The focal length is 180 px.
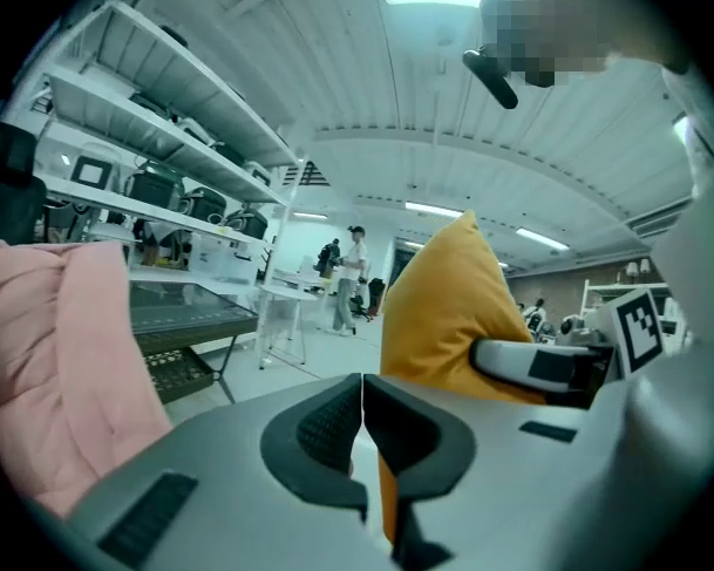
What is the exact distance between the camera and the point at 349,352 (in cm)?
220.2

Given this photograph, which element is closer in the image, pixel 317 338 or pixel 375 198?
pixel 317 338

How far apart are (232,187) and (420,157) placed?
2.535 m

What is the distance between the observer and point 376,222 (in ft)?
16.728

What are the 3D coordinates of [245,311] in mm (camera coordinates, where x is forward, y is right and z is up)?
(706, -490, -112)

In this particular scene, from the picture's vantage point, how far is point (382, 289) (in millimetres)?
4725

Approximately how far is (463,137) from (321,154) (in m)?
2.146

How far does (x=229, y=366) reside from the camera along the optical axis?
1196 millimetres

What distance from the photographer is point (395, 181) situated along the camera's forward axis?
314.1 centimetres

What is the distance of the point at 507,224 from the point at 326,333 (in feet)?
14.649

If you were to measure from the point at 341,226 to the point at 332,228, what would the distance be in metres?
0.295

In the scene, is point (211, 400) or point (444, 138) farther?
point (444, 138)

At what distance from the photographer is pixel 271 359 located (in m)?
1.530

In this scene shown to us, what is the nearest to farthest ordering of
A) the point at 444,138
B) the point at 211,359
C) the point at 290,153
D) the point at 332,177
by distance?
1. the point at 211,359
2. the point at 290,153
3. the point at 444,138
4. the point at 332,177

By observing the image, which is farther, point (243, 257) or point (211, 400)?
point (243, 257)

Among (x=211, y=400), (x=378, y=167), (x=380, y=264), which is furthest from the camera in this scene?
(x=380, y=264)

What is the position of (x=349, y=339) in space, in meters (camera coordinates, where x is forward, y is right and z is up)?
(2.685, -0.112, -0.840)

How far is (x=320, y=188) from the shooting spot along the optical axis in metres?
4.526

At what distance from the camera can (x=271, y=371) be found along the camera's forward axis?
1347 mm

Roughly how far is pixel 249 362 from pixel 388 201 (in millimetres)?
4176

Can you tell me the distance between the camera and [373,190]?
373.6 cm

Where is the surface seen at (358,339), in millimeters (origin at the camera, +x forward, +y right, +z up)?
(2773, 17, -868)

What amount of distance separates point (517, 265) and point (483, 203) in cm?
318.8
